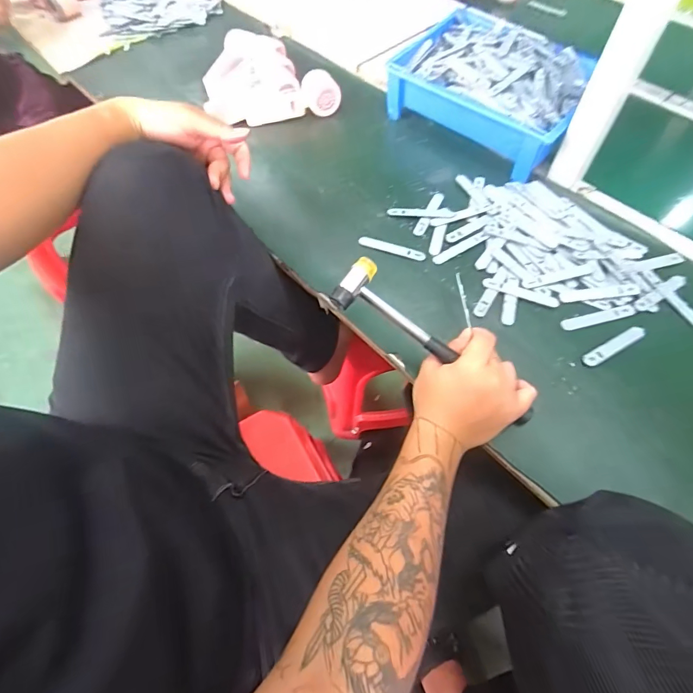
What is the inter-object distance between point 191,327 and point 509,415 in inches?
14.29

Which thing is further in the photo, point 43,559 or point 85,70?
point 85,70

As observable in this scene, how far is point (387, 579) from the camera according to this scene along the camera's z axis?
0.301 meters

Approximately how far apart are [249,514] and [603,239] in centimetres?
57.7

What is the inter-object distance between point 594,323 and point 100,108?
61.7 cm

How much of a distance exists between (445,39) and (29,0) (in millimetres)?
1012

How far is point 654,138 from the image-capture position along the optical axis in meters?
1.039

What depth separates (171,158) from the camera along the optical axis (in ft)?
1.347

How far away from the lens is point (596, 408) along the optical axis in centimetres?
44.4

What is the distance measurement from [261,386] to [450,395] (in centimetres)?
91.9

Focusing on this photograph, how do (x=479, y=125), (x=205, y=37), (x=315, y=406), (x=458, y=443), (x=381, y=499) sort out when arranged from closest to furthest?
(x=381, y=499) → (x=458, y=443) → (x=479, y=125) → (x=205, y=37) → (x=315, y=406)

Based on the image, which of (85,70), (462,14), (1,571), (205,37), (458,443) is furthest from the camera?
(205,37)

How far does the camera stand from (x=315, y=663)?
268mm

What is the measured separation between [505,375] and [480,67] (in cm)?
52.7

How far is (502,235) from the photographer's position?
0.560 meters

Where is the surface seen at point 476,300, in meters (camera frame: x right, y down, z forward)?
(0.169, -0.060, 0.514)

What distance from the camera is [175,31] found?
2.959 feet

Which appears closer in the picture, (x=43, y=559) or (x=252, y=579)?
(x=43, y=559)

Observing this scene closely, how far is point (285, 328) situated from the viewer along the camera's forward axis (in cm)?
63.4

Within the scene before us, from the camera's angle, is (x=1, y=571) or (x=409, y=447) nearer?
(x=1, y=571)

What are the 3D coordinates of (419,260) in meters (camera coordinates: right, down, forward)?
(0.101, -0.118, 0.550)

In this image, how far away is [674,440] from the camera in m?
0.424

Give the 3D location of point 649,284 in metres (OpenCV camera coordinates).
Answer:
(0.395, -0.081, 0.515)
